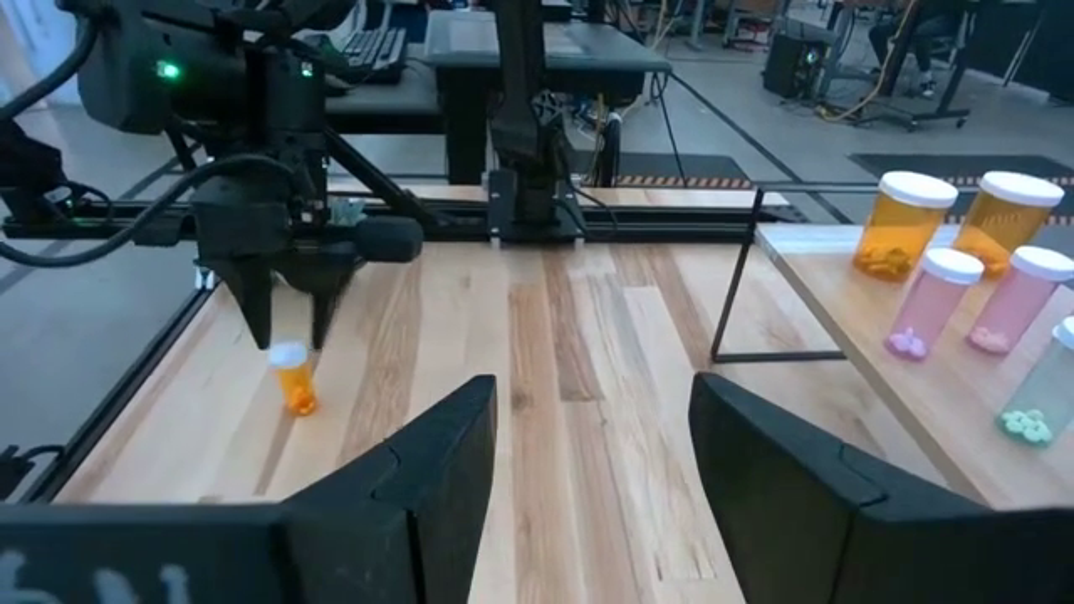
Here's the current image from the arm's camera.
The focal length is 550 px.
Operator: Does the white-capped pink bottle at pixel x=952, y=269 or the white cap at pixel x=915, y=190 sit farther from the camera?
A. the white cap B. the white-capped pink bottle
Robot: A
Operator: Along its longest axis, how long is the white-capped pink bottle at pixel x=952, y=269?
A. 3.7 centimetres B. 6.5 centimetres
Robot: B
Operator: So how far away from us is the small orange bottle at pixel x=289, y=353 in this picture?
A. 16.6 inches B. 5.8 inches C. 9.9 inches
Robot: A
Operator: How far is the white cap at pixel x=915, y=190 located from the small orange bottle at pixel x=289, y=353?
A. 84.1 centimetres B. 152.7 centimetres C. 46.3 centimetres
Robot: C
